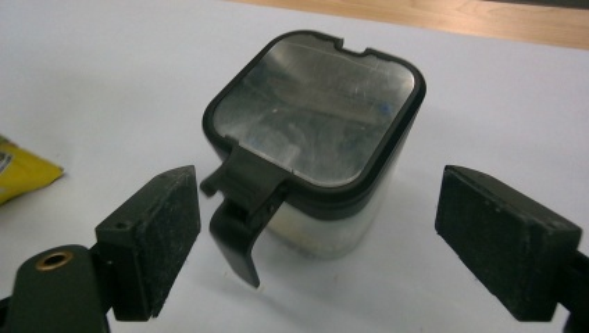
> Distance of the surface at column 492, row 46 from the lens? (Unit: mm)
242 mm
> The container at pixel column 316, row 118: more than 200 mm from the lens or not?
no
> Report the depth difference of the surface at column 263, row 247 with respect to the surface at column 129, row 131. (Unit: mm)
-57 mm
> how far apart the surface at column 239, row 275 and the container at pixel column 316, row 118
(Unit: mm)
82 mm
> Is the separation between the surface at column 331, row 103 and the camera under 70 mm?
no
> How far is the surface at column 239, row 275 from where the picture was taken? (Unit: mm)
141 mm
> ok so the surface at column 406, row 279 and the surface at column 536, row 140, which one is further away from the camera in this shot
the surface at column 536, row 140
